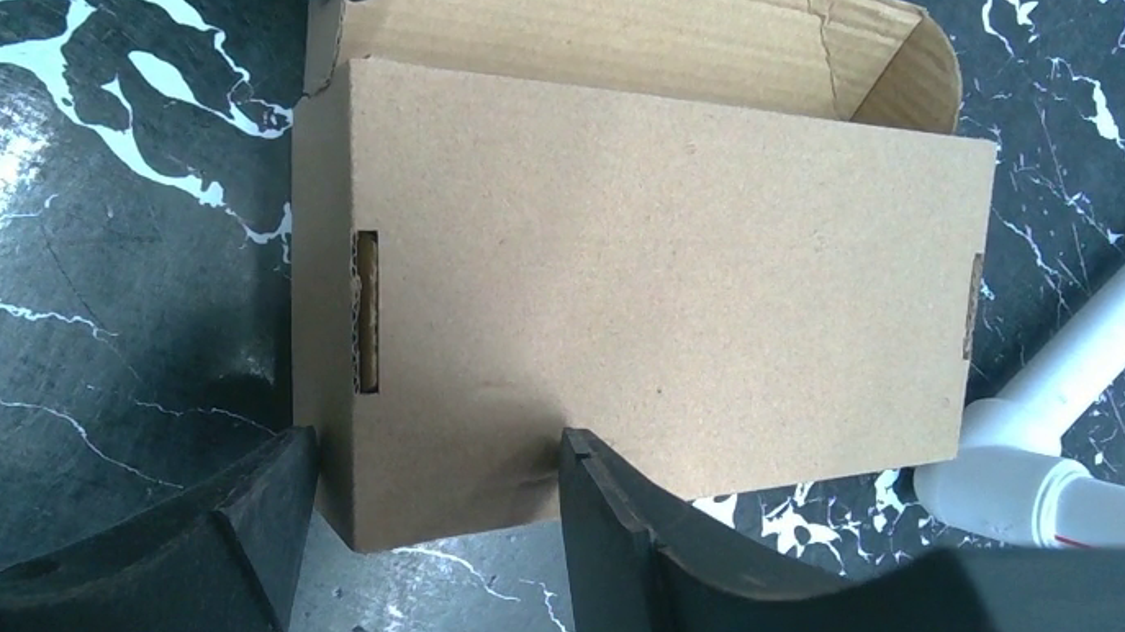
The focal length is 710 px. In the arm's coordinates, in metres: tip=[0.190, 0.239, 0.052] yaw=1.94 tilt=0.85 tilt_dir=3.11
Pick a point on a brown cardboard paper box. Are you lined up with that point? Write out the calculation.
Brown cardboard paper box: at (668, 270)
Where the gripper would land, going straight down: (432, 443)
Gap right in the picture ≈ 0.050 m
Gap up in the picture ≈ 0.035 m
Picture right, in the arm's axes = (cos(yaw), sin(yaw)) = (cos(1.94), sin(1.94)) = (-0.361, 0.933)
Picture up, in the arm's axes = (-sin(yaw), cos(yaw)) = (-0.933, -0.361)
Move = gap right * picture right + gap up * picture up = 0.050 * (-0.361, 0.933) + 0.035 * (-0.933, -0.361) = (-0.051, 0.034) m
Target = tip + move = (0.190, 0.239) + (-0.051, 0.034) = (0.139, 0.273) m
Length of the move = sqrt((-0.051)^2 + 0.034^2) = 0.061 m
Lined up (within 0.02 m)? 0.061 >= 0.02, so no
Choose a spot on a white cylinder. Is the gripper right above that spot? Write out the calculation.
White cylinder: at (1093, 347)
Where the gripper would land, going straight down: (432, 443)
Gap right in the picture ≈ 0.284 m
Gap up in the picture ≈ 0.007 m
Picture right, in the arm's axes = (cos(yaw), sin(yaw)) = (cos(1.94), sin(1.94)) = (-0.361, 0.933)
Picture up, in the arm's axes = (-sin(yaw), cos(yaw)) = (-0.933, -0.361)
Move = gap right * picture right + gap up * picture up = 0.284 * (-0.361, 0.933) + 0.007 * (-0.933, -0.361) = (-0.109, 0.262) m
Target = tip + move = (0.190, 0.239) + (-0.109, 0.262) = (0.081, 0.501) m
Length of the move = sqrt((-0.109)^2 + 0.262^2) = 0.284 m
Lined up (within 0.02 m)? 0.284 >= 0.02, so no
